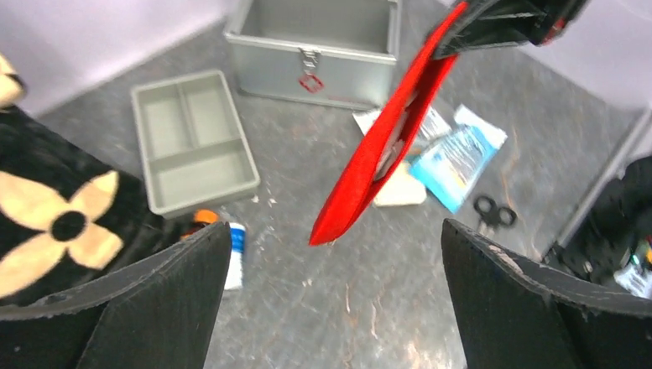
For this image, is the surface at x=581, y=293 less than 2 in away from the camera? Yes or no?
no
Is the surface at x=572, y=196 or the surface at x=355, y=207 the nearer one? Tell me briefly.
The surface at x=355, y=207.
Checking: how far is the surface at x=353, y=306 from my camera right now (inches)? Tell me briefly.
Depth: 18.2 in.
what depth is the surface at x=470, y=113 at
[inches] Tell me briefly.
Estimated at 23.0 in.
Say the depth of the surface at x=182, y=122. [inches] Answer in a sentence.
It's roughly 23.1 in from the lens.
